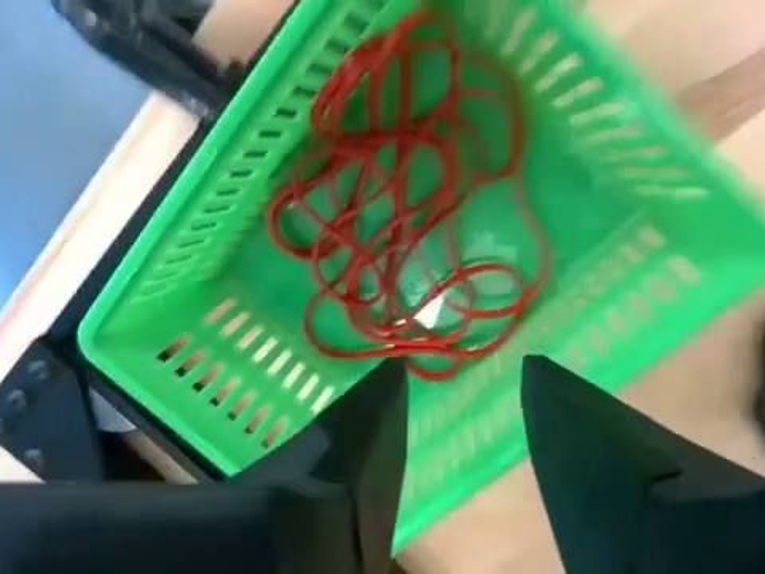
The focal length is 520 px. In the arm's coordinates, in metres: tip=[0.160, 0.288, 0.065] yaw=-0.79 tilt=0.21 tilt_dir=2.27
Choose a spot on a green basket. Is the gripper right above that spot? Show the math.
Green basket: pixel (666, 239)
Going straight down, the gripper lands at: (499, 278)
Error right in the picture ≈ 0.047 m
Error up in the picture ≈ 0.021 m
Picture right, in the arm's axes = (cos(yaw), sin(yaw)) = (cos(-0.79), sin(-0.79)) = (0.704, -0.710)
Picture up, in the arm's axes = (-sin(yaw), cos(yaw)) = (0.710, 0.704)
Move = error right × picture right + error up × picture up = 0.047 × (0.704, -0.710) + 0.021 × (0.710, 0.704) = (0.048, -0.019) m
New position = tip + move = (0.160, 0.288) + (0.048, -0.019) = (0.208, 0.269) m
Length of the move = √(0.048² + (-0.019)²) = 0.052 m
Lined up (within 0.02 m)? 0.052 ≥ 0.02, so no
